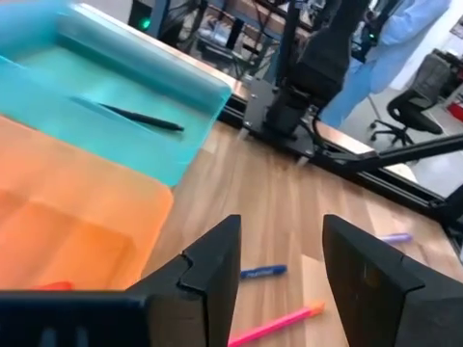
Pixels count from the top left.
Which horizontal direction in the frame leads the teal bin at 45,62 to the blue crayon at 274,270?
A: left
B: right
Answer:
B
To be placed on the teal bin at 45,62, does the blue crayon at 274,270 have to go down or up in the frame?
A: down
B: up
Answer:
B
